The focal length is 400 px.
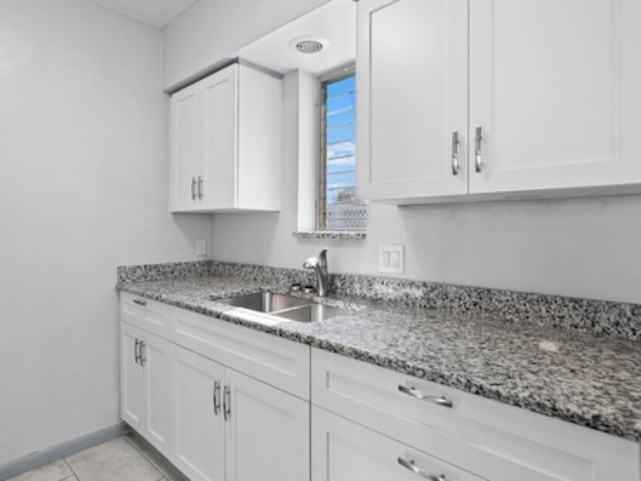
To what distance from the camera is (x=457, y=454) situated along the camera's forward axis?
96 centimetres

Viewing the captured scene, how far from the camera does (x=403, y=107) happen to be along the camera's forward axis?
4.63ft

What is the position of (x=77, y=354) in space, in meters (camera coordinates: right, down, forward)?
(-1.39, 0.65, 2.19)

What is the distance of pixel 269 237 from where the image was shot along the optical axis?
7.90 feet

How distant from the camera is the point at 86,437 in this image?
220cm

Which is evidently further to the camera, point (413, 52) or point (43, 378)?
point (43, 378)

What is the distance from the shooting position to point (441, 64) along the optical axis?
132 centimetres

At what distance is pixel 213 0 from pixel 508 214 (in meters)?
1.93

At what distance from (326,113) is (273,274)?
992 mm

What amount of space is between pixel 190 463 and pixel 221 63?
2.04m

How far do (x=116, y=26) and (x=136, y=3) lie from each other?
0.20m

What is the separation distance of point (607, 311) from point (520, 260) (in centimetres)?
29

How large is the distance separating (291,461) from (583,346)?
3.13ft

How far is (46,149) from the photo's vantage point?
2.06 metres

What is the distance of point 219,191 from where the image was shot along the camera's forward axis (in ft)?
7.22

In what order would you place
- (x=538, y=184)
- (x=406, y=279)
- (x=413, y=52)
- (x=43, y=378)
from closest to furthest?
(x=538, y=184)
(x=413, y=52)
(x=406, y=279)
(x=43, y=378)

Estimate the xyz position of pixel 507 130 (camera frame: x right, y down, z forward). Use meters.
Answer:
(0.54, -0.32, 1.20)

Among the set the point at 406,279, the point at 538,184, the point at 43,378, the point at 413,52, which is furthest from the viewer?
the point at 43,378

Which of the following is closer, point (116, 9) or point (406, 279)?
point (406, 279)

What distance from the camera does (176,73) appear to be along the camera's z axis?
2.43 metres

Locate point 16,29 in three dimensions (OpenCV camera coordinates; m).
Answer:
(-1.59, -1.10, 1.96)

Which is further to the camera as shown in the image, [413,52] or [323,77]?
[323,77]

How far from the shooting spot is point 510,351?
110cm
